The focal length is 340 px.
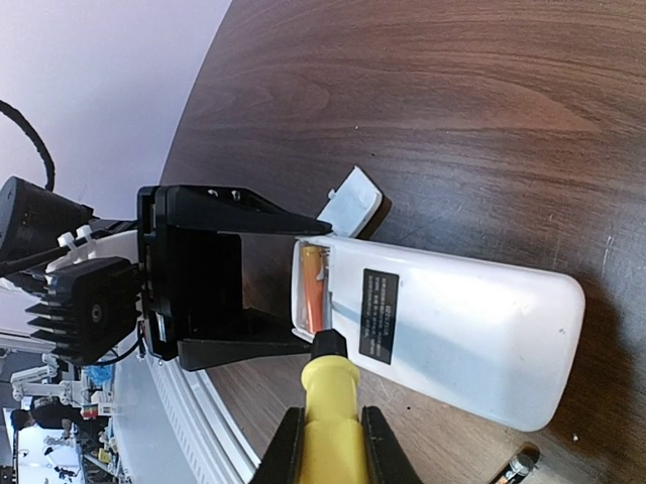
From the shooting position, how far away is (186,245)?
175 mm

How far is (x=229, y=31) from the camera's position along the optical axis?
18.71 inches

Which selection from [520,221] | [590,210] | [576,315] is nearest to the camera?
[576,315]

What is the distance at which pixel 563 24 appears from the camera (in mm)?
115

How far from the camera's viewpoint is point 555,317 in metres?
0.081

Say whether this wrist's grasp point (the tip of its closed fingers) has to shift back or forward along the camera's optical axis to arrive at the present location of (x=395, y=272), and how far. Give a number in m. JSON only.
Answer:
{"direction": "forward", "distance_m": 0.031}

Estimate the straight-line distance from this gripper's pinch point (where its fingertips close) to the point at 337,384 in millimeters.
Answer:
13

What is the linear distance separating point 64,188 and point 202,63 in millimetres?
356

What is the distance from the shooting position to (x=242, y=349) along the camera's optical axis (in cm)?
16.6

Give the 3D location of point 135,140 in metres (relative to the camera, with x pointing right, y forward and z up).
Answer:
(-0.361, 0.556, 0.187)

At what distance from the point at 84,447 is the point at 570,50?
3.855 meters

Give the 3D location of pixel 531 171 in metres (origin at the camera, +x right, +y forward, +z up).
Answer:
(0.086, 0.126, 0.029)

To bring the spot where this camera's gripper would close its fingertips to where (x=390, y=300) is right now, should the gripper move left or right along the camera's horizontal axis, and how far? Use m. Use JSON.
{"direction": "right", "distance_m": 0.022}

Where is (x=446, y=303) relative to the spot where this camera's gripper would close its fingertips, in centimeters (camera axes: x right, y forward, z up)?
(3.8, 1.5, 3.4)

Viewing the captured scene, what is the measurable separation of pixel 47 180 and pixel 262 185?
0.176m

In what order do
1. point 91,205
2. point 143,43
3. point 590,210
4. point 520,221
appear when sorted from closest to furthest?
point 590,210 → point 520,221 → point 143,43 → point 91,205

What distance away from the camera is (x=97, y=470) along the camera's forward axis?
221.6 centimetres

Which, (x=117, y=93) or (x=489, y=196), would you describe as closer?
(x=489, y=196)

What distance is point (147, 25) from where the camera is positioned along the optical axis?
49.4cm

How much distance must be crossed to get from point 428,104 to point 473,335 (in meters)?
0.127

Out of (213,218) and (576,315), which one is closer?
(576,315)

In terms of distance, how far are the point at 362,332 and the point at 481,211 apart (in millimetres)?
74

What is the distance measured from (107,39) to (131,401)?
0.690 m

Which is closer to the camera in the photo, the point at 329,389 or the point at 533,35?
the point at 329,389

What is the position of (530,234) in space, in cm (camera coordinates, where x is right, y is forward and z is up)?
(8.3, 12.3, 0.2)

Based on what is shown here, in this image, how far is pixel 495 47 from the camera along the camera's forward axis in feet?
0.472

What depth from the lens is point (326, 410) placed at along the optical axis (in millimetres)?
84
